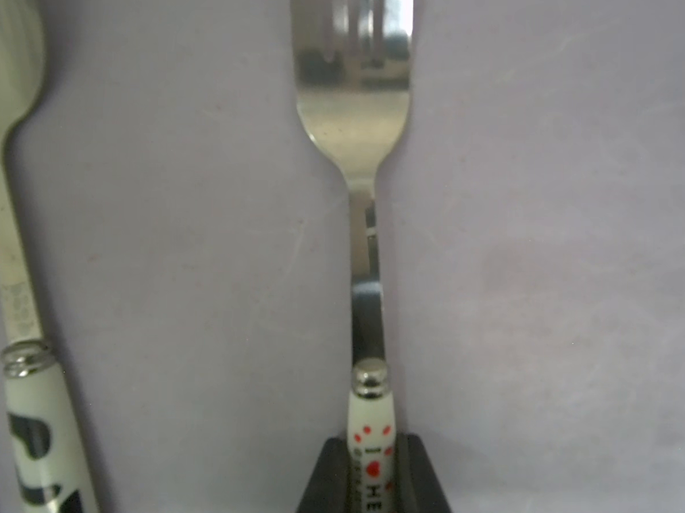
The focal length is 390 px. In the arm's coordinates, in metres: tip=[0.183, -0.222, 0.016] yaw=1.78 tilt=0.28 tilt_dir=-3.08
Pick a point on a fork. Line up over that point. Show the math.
Fork: at (353, 73)
Where the gripper would land: (373, 459)
Error right in the picture ≈ -0.004 m
Error up in the picture ≈ 0.084 m
Picture right, in the arm's axes = (cos(yaw), sin(yaw)) = (cos(1.78), sin(1.78)) = (-0.208, 0.978)
Picture up, in the arm's axes = (-sin(yaw), cos(yaw)) = (-0.978, -0.208)
Move = error right × picture right + error up × picture up = -0.004 × (-0.208, 0.978) + 0.084 × (-0.978, -0.208) = (-0.081, -0.021) m
New position = tip + move = (0.183, -0.222) + (-0.081, -0.021) = (0.102, -0.243) m
Distance to move = √((-0.081)² + (-0.021)²) = 0.084 m
Lined up before moving (within 0.02 m)? 0.084 ≥ 0.02, so no
